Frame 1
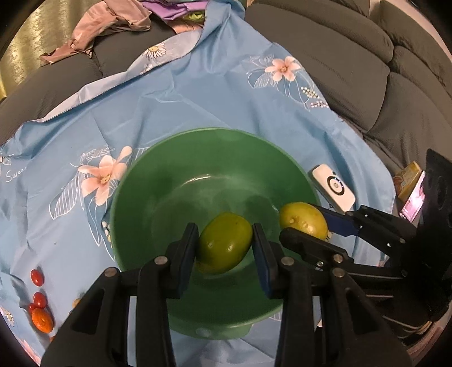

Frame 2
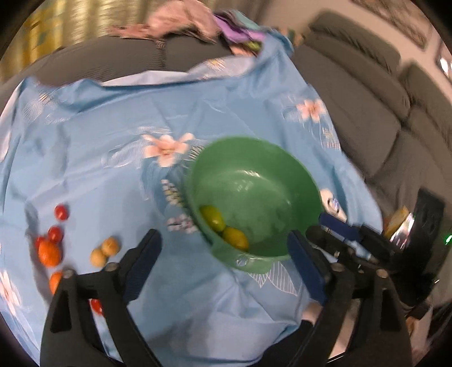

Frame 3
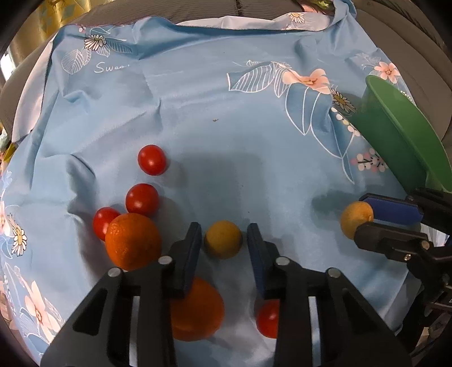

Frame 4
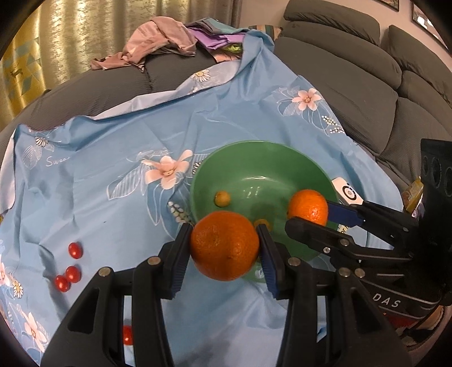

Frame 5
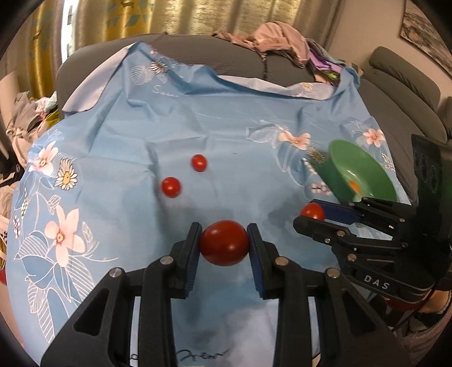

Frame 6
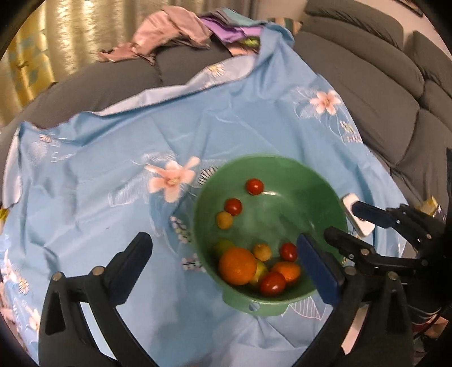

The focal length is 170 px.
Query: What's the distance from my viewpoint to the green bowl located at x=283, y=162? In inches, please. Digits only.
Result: 10
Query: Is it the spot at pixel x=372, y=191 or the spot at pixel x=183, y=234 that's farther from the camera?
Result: spot at pixel x=372, y=191
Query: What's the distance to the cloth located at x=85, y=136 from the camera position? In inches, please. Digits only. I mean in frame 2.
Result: 11
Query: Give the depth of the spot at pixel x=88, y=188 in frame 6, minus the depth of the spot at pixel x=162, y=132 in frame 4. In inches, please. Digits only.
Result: -5
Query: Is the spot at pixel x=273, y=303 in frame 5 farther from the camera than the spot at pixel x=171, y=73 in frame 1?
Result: no
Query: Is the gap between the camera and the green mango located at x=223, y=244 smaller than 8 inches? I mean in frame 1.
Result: yes
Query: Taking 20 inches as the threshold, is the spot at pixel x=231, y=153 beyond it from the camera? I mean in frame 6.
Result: no
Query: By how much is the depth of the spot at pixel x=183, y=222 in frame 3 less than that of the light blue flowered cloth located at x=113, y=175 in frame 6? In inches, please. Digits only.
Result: 7
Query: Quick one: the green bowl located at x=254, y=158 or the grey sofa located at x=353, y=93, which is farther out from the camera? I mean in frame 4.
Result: grey sofa
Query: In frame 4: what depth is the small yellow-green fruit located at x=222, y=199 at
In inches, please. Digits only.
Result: 11
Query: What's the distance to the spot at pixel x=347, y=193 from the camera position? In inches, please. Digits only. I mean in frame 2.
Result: 15
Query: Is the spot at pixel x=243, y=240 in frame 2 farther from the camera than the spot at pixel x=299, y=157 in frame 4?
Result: no
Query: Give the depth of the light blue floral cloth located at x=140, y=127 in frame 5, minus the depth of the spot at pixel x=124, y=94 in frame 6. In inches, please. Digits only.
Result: -3
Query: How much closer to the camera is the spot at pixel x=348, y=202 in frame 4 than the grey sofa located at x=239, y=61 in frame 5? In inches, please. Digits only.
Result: 8
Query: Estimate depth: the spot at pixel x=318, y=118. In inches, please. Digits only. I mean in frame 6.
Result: 19
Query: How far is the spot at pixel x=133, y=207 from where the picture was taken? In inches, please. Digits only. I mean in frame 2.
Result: 10
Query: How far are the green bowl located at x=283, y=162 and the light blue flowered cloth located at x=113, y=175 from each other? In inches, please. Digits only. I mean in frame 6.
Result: 13
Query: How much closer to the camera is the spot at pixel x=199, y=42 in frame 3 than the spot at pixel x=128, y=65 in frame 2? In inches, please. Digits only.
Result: 2
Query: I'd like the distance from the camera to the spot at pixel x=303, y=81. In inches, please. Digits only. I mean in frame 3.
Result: 8
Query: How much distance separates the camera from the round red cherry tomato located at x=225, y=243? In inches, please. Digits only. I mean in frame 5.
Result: 4
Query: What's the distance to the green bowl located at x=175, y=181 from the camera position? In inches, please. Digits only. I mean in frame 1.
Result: 9
